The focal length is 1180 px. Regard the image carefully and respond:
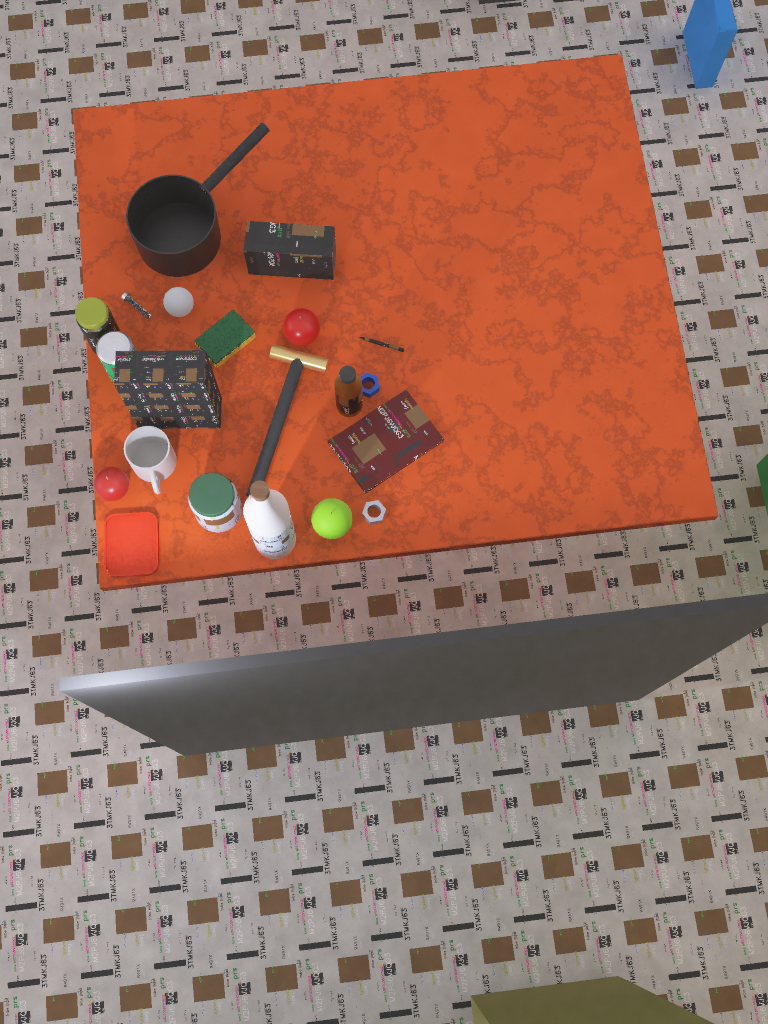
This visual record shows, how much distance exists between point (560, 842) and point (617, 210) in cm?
151.9

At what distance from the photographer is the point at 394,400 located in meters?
2.217

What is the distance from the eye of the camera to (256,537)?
6.621 ft

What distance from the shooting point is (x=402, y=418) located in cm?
220.7

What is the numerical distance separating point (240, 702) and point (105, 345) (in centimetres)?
69.3

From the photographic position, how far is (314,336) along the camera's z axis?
2221 millimetres

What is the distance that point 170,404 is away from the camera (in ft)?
6.859

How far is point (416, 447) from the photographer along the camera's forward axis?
7.188 feet

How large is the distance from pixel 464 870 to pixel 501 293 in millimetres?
1428

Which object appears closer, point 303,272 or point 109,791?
point 303,272

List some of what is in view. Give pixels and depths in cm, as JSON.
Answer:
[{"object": "tray", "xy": [131, 544], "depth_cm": 214.3}, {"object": "bottle", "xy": [269, 521], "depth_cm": 194.2}]

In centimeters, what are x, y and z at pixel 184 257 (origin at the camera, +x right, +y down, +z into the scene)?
(-37.7, -48.1, 222.8)

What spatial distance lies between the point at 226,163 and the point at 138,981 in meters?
1.889

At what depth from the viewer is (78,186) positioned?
2353 mm

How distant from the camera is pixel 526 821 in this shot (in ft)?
9.557

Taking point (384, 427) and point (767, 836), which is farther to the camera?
point (767, 836)

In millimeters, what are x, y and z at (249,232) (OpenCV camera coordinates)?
(-254, -527, 2221)

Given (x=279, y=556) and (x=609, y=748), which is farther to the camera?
(x=609, y=748)
